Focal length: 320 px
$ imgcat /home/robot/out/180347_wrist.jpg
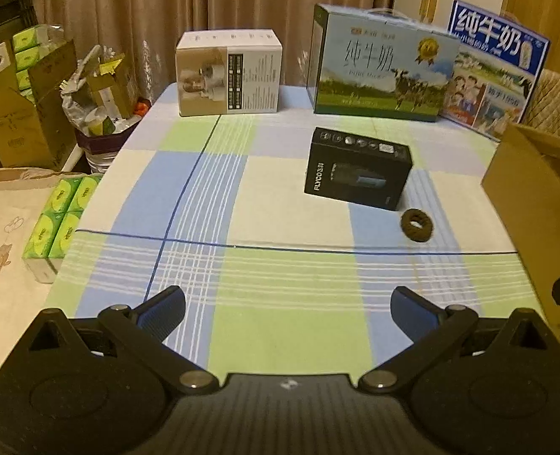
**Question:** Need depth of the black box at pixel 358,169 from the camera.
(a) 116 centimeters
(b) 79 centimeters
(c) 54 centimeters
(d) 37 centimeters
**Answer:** (d) 37 centimeters

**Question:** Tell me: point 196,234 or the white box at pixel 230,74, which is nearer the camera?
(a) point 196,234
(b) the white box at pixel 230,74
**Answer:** (a) point 196,234

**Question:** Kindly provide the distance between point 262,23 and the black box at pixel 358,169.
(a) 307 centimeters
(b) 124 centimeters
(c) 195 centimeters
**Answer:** (b) 124 centimeters

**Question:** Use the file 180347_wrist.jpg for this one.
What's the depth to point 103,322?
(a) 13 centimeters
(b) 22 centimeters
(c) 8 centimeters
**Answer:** (c) 8 centimeters

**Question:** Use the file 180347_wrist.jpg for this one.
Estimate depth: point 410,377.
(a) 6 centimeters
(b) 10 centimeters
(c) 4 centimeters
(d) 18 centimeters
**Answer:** (a) 6 centimeters

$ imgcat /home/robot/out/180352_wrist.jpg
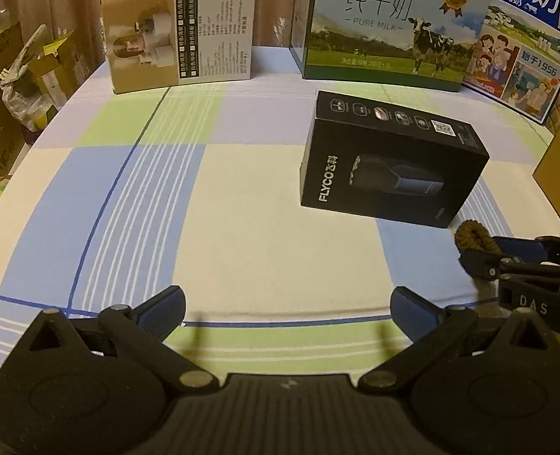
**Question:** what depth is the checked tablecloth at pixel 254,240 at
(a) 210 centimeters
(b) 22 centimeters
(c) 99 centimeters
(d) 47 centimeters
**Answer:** (b) 22 centimeters

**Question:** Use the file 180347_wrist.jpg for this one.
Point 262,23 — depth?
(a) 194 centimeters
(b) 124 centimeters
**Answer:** (b) 124 centimeters

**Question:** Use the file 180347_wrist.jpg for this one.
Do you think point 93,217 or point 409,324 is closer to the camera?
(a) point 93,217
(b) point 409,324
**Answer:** (b) point 409,324

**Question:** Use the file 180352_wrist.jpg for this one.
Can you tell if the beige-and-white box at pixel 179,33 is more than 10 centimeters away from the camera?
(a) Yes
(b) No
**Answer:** (a) Yes

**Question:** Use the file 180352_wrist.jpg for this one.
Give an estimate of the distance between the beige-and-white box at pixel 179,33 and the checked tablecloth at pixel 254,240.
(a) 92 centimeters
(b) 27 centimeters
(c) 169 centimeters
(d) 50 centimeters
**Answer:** (b) 27 centimeters

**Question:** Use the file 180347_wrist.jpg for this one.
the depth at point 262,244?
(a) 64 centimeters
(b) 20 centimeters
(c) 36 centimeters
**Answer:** (c) 36 centimeters

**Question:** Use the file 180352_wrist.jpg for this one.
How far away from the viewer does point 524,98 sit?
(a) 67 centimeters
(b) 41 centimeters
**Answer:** (b) 41 centimeters

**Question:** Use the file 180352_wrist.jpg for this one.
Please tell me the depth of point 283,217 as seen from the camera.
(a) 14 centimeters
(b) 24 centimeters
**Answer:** (b) 24 centimeters

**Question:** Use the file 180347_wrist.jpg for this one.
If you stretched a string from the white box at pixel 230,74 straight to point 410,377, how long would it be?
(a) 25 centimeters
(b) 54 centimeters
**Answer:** (b) 54 centimeters

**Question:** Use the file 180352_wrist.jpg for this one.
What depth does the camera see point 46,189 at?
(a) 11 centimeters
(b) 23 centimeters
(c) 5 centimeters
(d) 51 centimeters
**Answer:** (b) 23 centimeters

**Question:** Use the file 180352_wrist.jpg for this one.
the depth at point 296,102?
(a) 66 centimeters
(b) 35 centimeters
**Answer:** (b) 35 centimeters

